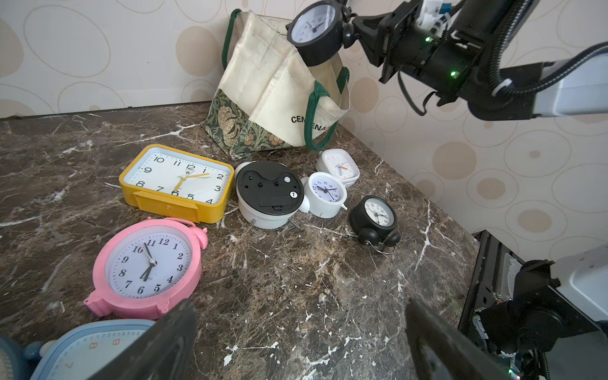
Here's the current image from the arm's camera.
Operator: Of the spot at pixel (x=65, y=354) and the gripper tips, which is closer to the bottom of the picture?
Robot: the spot at pixel (x=65, y=354)
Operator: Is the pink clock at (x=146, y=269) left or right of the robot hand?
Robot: left
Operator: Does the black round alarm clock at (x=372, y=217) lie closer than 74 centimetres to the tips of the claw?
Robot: yes
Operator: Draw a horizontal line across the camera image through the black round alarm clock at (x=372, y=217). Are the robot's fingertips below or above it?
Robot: below
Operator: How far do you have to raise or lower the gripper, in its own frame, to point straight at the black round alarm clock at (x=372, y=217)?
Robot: down: 14.3 centimetres
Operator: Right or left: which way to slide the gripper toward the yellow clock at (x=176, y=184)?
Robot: left
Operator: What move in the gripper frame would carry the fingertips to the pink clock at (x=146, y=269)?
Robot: left: 18.2 centimetres; down: 10.4 centimetres; forward: 12.1 centimetres
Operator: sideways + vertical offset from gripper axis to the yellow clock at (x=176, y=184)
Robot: left: 19.8 centimetres; down: 5.7 centimetres
